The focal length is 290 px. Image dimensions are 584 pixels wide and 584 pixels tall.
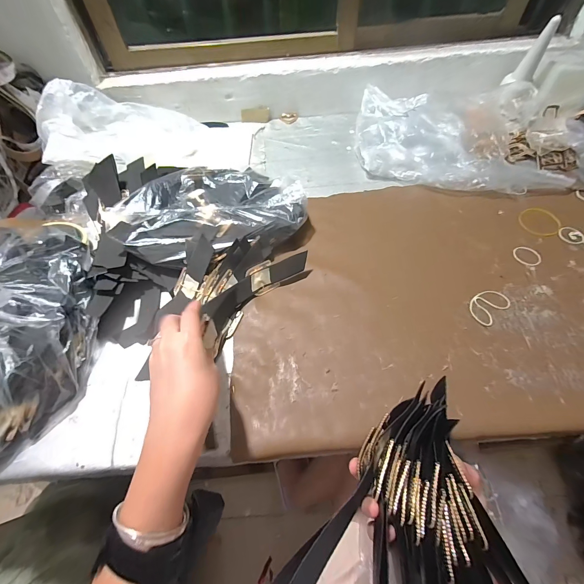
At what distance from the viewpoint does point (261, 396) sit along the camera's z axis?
0.39 m

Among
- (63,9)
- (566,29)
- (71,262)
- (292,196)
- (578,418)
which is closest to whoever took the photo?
(578,418)

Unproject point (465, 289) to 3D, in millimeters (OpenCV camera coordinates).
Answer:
(279, -4, 475)

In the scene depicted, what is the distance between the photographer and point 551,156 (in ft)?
2.06

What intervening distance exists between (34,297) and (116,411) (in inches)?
7.34

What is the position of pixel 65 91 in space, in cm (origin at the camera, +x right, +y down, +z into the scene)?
(-45.3, -40.0, 56.2)

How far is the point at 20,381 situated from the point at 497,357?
2.018 feet

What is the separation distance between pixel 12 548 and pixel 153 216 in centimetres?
67.6

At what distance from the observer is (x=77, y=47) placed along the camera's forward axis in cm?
62.9

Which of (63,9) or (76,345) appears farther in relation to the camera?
(63,9)

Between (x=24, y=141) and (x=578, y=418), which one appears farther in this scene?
(x=24, y=141)

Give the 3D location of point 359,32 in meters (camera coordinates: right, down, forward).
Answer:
(0.183, -0.708, 0.777)

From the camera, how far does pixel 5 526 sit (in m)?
0.61

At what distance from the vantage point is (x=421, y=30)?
2.546 feet

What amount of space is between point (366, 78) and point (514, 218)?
48.0 centimetres

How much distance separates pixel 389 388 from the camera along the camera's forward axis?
1.298 feet

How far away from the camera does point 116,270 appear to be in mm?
459

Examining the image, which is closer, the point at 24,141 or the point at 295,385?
the point at 295,385

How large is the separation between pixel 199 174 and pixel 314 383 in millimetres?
420

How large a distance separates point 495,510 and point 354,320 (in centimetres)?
27.5

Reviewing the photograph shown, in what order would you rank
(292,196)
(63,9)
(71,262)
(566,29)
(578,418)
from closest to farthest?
(578,418), (71,262), (292,196), (63,9), (566,29)

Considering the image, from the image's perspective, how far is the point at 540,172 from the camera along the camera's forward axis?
1.949 ft

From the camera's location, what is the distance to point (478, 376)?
0.40 metres
